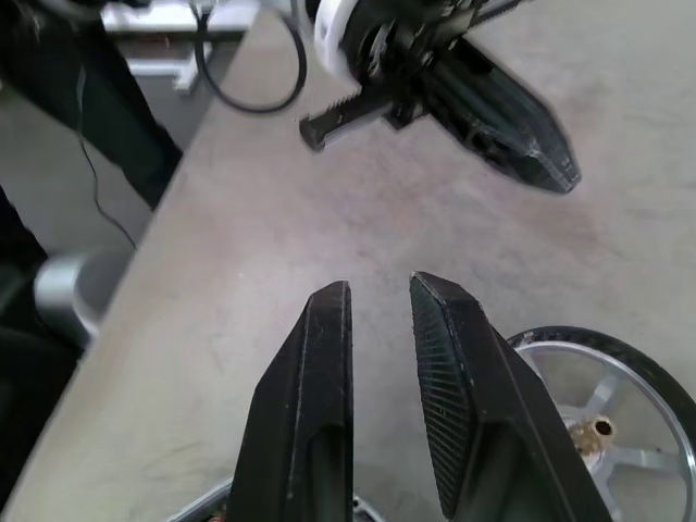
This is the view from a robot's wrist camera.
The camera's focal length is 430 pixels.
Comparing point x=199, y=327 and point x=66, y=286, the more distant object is point x=66, y=286.
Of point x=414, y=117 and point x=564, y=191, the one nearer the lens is point x=564, y=191.
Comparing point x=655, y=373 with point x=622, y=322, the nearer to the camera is point x=655, y=373.
